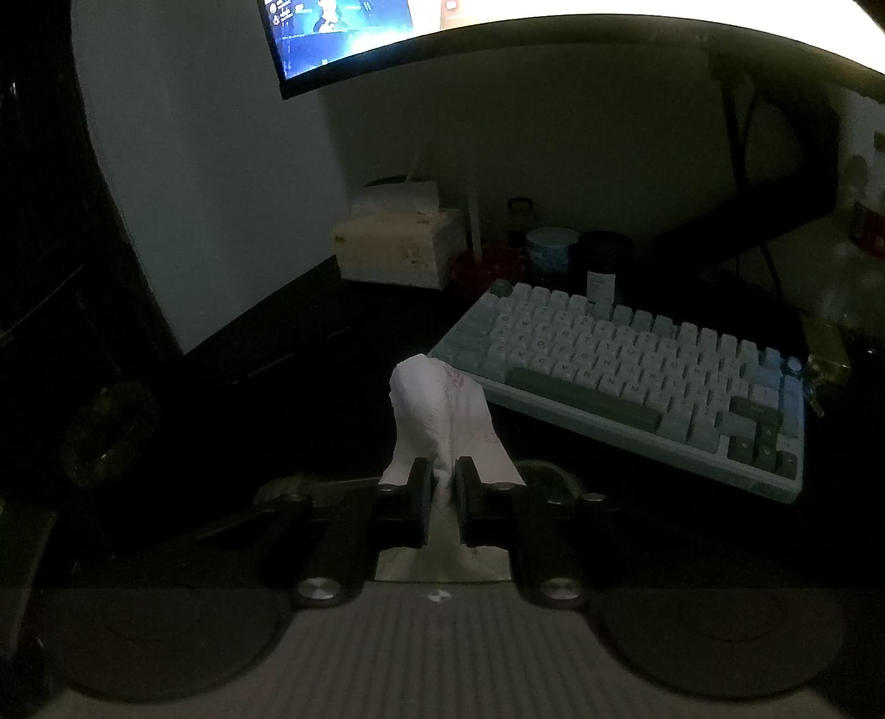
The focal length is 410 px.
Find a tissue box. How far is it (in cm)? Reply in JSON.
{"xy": [413, 248], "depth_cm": 45.9}
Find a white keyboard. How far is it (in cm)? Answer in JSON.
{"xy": [714, 405], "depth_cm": 24.5}
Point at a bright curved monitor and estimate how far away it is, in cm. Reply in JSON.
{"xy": [321, 41], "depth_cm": 23.3}
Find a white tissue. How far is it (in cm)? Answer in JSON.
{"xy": [441, 410], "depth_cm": 15.5}
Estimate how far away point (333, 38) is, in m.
0.227
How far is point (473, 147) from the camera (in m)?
0.510
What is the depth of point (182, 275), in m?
0.965
